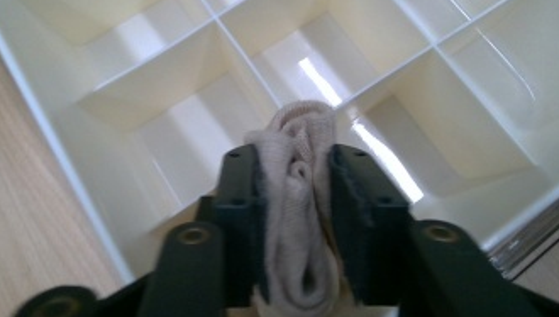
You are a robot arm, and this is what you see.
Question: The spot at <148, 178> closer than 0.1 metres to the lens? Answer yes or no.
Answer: no

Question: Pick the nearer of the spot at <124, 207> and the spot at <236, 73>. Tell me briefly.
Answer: The spot at <124, 207>, I think.

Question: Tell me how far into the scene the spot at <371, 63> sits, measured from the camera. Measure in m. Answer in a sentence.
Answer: It's about 0.189 metres away.

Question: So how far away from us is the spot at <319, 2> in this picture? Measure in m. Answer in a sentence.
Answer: That's 0.181 metres.

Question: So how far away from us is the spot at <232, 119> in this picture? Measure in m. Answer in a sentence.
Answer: I'd say 0.183 metres.

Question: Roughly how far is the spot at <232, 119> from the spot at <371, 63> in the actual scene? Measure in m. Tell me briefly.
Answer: Roughly 0.076 metres in a straight line.

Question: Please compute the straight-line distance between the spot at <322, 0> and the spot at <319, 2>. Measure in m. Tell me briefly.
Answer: Looks like 0.002 metres.

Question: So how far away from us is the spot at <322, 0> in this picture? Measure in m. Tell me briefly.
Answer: Approximately 0.181 metres.

